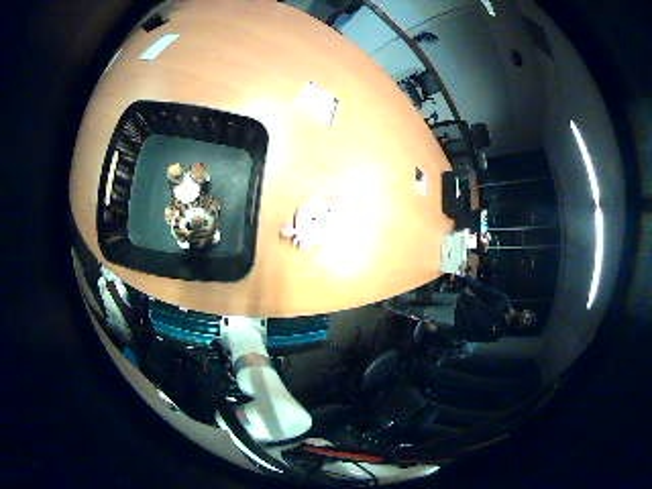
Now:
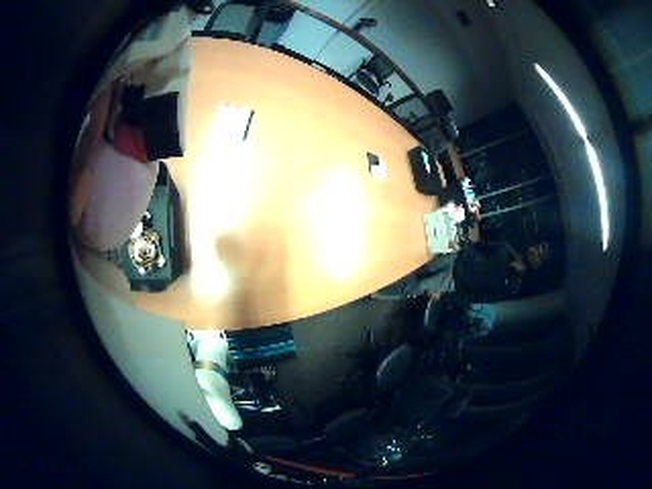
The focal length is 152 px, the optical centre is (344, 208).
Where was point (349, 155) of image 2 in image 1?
[398, 166]
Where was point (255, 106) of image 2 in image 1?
[339, 96]
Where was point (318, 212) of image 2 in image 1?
[375, 215]
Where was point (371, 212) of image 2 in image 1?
[409, 224]
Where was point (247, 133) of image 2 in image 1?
[332, 122]
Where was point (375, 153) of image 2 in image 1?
[421, 169]
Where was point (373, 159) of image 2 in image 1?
[417, 174]
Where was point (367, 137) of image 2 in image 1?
[416, 152]
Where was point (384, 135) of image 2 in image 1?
[427, 153]
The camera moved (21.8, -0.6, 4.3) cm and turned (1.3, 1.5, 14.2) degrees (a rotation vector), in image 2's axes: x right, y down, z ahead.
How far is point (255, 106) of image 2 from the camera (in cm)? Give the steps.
Same point in image 1: (339, 96)
Lens distortion: too large to triangulate
Estimated depth: about 49.8 cm
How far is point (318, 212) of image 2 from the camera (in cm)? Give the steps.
Same point in image 1: (375, 215)
Lens distortion: small
With the camera's turn undone = (375, 215) rotated by (-1.3, -1.5, -14.2) degrees = (372, 211)
Disparity in x = 372 - 318 = 54 px
Pixels from centre = 372 - 344 = 28 px
Depth = (focal length * move right - pixels from centre * move ahead) / disparity = (152 * 21.8 - 28 * 4.3) / 54 = (3313.6 - 120.4) / 54 = 3193.2 / 54 = 59.1 cm
